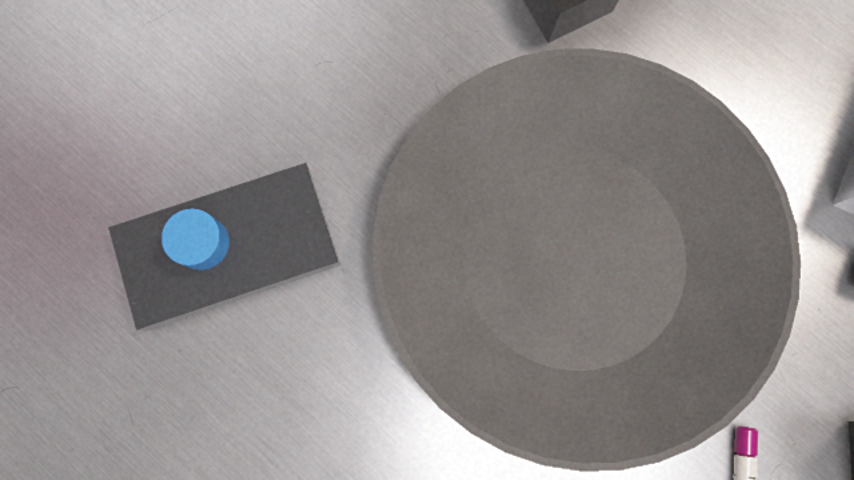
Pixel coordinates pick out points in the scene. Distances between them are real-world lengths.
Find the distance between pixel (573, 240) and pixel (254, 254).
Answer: About 12.7 cm
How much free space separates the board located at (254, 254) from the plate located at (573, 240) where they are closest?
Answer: About 2.1 cm
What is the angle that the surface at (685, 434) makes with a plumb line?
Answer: About 55 deg
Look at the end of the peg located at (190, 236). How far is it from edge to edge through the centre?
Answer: About 2.1 cm
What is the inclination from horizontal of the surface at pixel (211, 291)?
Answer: About 0 deg
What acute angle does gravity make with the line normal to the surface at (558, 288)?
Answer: About 0 deg
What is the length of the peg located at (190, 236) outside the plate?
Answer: About 1.4 cm
